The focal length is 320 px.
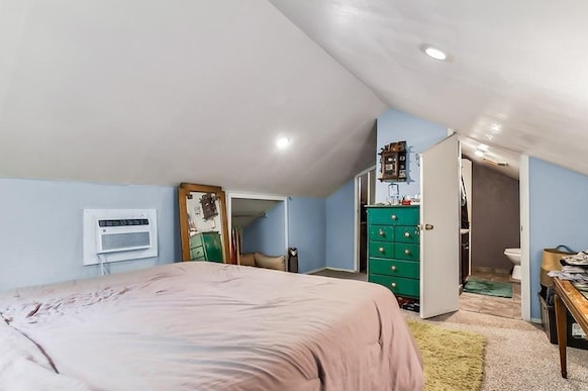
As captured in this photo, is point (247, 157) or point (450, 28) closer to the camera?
point (450, 28)

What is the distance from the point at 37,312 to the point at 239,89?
6.29ft

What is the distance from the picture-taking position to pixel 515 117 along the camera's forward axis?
6.64 feet

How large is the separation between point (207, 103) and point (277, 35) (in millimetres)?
733

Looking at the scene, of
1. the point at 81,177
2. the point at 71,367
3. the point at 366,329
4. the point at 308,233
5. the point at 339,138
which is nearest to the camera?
the point at 71,367

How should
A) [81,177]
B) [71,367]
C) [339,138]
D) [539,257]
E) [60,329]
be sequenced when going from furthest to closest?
[339,138] → [539,257] → [81,177] → [60,329] → [71,367]

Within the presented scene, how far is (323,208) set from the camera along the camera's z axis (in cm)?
578

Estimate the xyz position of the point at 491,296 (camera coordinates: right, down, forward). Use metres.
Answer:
(2.48, 1.27, 4.03)

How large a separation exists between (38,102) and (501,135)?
10.9 ft

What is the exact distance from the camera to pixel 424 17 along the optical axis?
4.26 ft

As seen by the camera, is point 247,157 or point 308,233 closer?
point 247,157

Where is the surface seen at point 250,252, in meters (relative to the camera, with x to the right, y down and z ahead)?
(-0.71, 0.92, 5.18)

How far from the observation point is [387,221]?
11.8ft

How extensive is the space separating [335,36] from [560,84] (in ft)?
4.23

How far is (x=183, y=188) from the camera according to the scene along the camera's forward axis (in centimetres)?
316

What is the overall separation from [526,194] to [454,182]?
2.12ft

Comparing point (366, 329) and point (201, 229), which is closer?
point (366, 329)

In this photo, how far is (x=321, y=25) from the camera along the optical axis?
200cm

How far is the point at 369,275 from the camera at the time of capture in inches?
145

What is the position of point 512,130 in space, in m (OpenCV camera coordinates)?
(1.60, -0.47, 2.36)

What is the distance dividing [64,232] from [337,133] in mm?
3012

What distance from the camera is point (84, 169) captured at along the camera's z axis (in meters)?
2.41

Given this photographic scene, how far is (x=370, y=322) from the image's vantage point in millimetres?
1479
